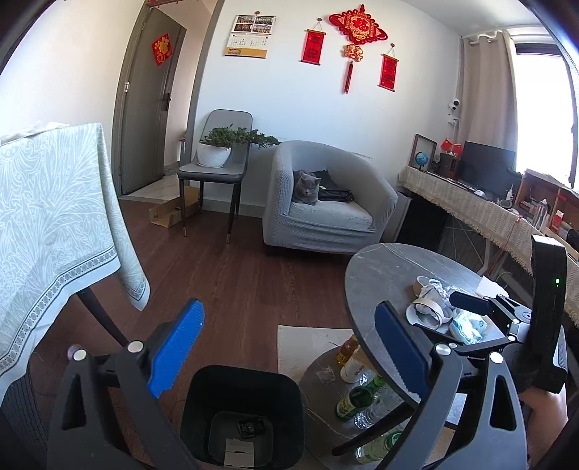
Where in 3D space is the cat, relative to the camera? Use the camera axes x forward, y right, z down and give the answer in centimetres.
Answer:
(107.4, 9.5, -26.7)
